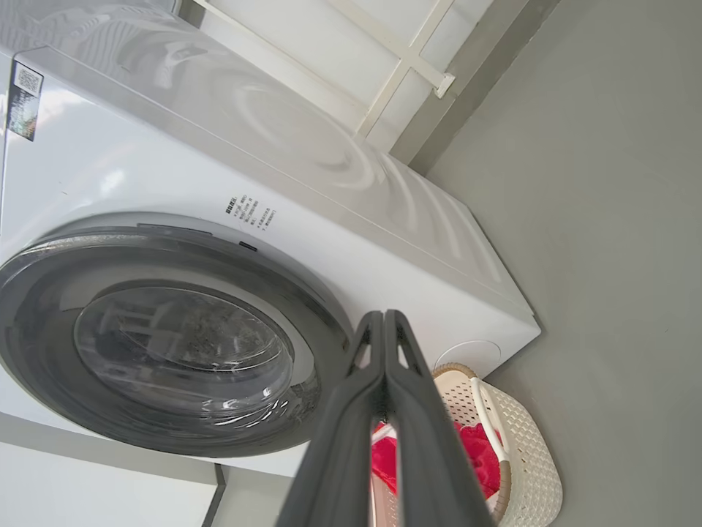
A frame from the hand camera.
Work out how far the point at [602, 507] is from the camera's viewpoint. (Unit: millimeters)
403
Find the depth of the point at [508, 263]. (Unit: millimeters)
743
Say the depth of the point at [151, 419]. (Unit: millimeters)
627
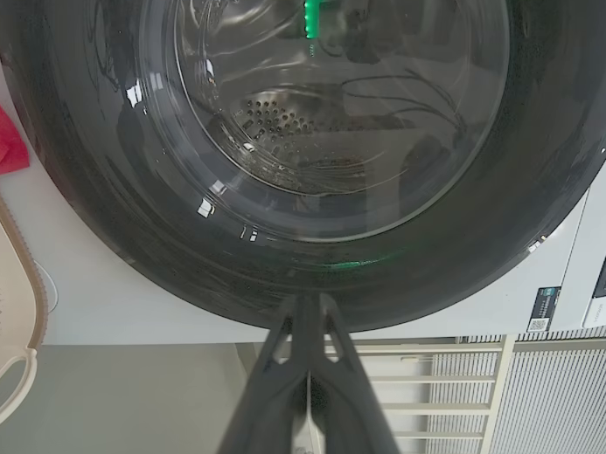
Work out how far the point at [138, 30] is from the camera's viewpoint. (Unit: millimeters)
370
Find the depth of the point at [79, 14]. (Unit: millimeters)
338
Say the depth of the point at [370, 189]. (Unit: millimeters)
432
